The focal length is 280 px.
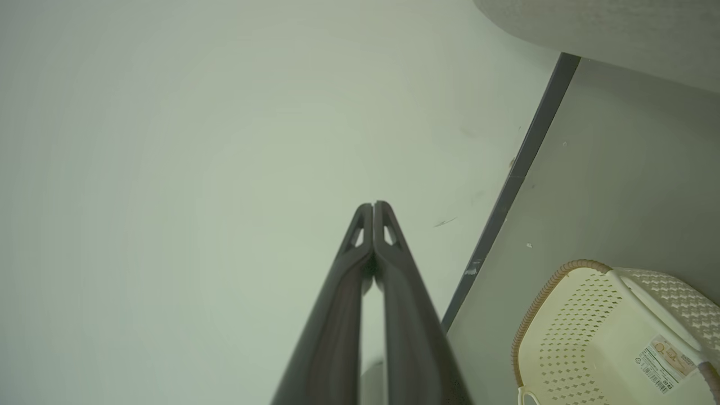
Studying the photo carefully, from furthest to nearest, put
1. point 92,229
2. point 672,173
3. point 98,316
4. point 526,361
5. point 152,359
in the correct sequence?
point 152,359 > point 98,316 > point 92,229 > point 526,361 > point 672,173

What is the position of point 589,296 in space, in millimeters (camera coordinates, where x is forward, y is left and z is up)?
(402, -336, -144)

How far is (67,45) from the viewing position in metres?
0.371

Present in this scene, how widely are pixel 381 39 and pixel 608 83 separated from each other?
0.388 meters

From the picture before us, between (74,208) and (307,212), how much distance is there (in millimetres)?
460

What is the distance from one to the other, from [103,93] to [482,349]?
41.68 inches

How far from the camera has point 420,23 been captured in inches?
17.30

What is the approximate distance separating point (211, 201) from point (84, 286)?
1.392 ft

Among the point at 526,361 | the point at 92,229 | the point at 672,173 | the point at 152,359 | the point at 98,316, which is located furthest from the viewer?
the point at 152,359

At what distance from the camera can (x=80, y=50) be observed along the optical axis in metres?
0.379

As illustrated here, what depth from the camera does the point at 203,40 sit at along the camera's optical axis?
1.348 feet

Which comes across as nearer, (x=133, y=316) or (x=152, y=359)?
(x=133, y=316)

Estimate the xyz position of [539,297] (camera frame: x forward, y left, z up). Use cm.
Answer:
(41.5, -26.6, -14.9)

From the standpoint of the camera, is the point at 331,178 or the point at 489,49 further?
the point at 331,178

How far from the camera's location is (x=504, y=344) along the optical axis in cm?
71.4

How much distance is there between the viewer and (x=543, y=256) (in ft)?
1.950

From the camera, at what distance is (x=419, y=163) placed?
600 millimetres

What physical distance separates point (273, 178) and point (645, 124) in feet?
2.083

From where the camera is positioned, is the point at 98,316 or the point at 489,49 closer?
the point at 489,49

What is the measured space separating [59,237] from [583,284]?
960mm

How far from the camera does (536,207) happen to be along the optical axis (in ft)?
2.031

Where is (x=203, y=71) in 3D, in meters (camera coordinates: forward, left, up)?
(0.435, 0.255, 0.205)

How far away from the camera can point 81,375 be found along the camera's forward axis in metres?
0.871
